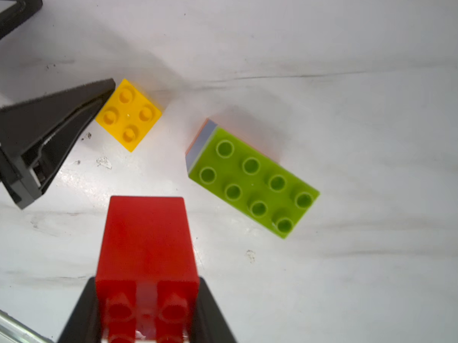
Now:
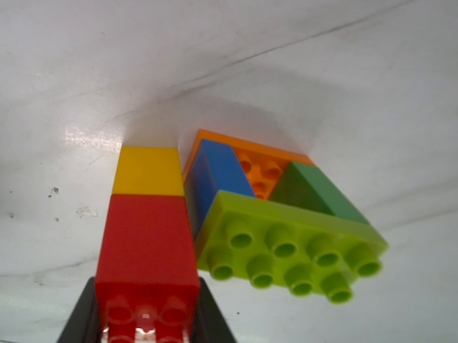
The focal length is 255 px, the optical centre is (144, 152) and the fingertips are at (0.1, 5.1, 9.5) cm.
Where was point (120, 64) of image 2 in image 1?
[168, 57]
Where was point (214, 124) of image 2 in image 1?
[217, 117]
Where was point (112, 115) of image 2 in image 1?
[152, 89]
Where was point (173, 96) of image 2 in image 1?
[196, 88]
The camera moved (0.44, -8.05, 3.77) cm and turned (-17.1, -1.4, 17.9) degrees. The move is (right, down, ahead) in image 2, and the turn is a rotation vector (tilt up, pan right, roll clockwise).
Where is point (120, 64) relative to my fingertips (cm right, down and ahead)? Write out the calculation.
In image 1: (168, 57)
Lens distortion: small
Corrected for the turn = (168, 57) rotated by (17.1, 1.4, -17.9) degrees = (130, -47)
Disparity in y = -47 - 64 = -111 px
Pixels from centre = -47 - 152 = -199 px
Depth = (focal length · move down - pixels from centre · move ahead) / disparity = (255 · (-8.05) - (-199) · 3.77) / (-111) = (-2052.75 - (-750.23)) / (-111) = -1302.52 / (-111) = 11.7 cm
Right of the camera ≈ -1.1 cm
Down from the camera ≈ -3.7 cm
From the fingertips = (right, down, depth) - fingertips = (-1.1, -3.7, 11.7) - (0.1, 5.1, 9.5) = (-1.2, -8.8, 2.2) cm
Between the fingers? no
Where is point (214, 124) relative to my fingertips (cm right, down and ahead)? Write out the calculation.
In image 1: (217, 117)
Lens distortion: small
Corrected for the turn = (217, 117) rotated by (17.1, 1.4, -17.9) degrees = (203, 9)
Disparity in y = 9 - 124 = -115 px
Pixels from centre = 9 - 152 = -143 px
Depth = (focal length · move down - pixels from centre · move ahead) / disparity = (255 · (-8.05) - (-143) · 3.77) / (-115) = (-2052.75 - (-539.11)) / (-115) = -1513.64 / (-115) = 13.2 cm
Right of the camera = (x - centre x) · depth / focal length = (214 - 144) · 13.2 / 255 = 3.6 cm
Down from the camera = (y - centre y) · depth / focal length = (124 - 152) · 13.2 / 255 = -1.4 cm
From the fingertips = (right, down, depth) - fingertips = (3.6, -1.4, 13.2) - (0.1, 5.1, 9.5) = (3.5, -6.5, 3.7) cm
Between the fingers? no
